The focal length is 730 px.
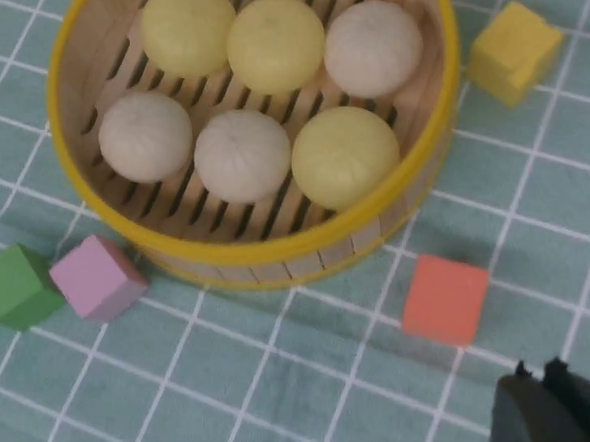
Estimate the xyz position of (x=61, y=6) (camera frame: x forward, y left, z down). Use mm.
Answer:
(496, 158, -144)

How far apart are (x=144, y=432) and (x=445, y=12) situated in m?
0.271

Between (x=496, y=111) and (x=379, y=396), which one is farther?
(x=496, y=111)

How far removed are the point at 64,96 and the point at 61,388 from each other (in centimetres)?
16.5

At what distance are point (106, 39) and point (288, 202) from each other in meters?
0.148

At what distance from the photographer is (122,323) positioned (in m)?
0.417

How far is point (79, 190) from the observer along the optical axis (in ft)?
1.238

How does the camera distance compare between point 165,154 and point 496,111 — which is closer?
point 165,154

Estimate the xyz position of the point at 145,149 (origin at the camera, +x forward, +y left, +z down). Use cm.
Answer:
(38.3, 7.8, -3.7)

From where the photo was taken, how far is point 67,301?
1.399 feet

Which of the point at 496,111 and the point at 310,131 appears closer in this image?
the point at 310,131

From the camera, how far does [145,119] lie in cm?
38.5

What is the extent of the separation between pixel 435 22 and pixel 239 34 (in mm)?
105

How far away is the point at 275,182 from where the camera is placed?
1.246ft

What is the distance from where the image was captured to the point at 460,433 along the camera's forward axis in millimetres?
373

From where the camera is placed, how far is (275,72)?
40.2 centimetres

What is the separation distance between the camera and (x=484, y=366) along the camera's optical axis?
38.3 centimetres

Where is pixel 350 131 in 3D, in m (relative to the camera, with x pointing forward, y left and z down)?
(0.367, -0.027, -0.044)

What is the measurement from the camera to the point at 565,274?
39.3 cm

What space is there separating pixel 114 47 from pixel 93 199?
110 mm
